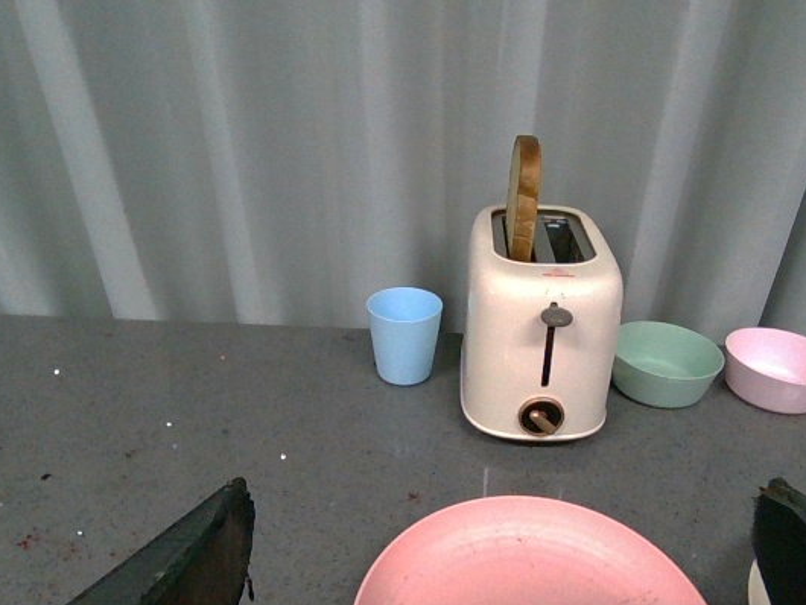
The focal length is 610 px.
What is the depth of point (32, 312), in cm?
76.9
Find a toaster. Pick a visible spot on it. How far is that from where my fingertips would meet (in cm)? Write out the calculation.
Where the fingertips would meet: at (499, 501), depth ≈ 10.2 cm
Toaster: at (543, 315), depth ≈ 47.4 cm
Ahead = object depth - fingertip depth = 47.4 - 10.2 = 37.2 cm
Right of the fingertips ≈ 6.7 cm
Down from the fingertips ≈ -6.7 cm
Distance = √(ahead² + right² + down²) = √(37.2² + 6.7² + (-6.7)²) = 38.4 cm
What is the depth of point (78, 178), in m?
0.656
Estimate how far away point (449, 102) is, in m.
0.638
